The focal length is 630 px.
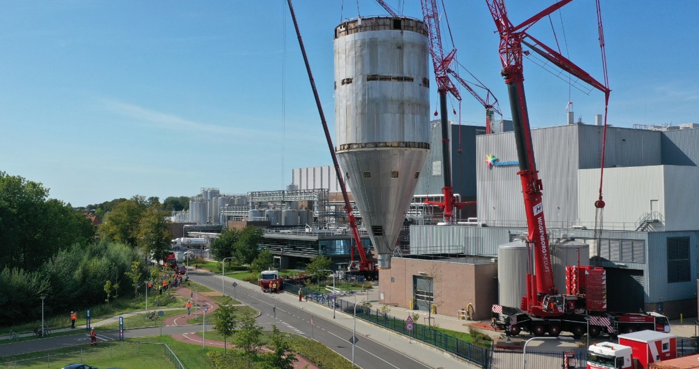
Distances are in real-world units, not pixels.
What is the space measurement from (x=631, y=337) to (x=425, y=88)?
2588cm

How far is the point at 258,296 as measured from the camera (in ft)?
246

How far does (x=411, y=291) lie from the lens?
2519 inches

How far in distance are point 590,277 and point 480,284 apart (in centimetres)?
1047

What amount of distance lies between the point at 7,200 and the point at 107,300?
1773 cm

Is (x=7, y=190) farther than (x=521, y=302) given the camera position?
Yes

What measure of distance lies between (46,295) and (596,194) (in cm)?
5478

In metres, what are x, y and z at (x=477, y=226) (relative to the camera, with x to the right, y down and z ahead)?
(13.70, 4.51, 69.11)

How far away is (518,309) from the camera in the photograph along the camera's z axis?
176ft

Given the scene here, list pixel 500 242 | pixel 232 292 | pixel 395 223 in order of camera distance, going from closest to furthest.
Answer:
pixel 395 223 < pixel 500 242 < pixel 232 292

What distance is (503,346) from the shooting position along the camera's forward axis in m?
44.1

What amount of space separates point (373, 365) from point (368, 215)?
22596mm

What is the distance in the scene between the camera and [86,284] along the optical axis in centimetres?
6795

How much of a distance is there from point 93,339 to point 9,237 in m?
26.0

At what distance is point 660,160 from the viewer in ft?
249

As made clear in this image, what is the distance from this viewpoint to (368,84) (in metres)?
17.3

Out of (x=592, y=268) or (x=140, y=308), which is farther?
(x=140, y=308)

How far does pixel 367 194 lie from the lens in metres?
20.0

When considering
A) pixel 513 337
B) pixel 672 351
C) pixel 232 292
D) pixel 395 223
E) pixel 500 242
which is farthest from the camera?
pixel 232 292

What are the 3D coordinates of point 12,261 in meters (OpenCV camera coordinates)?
(-38.52, 8.75, 70.58)

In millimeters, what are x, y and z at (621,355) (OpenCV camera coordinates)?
(14558, 9141, 34941)

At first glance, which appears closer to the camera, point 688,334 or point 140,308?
point 688,334

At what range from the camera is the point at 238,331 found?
4131 cm
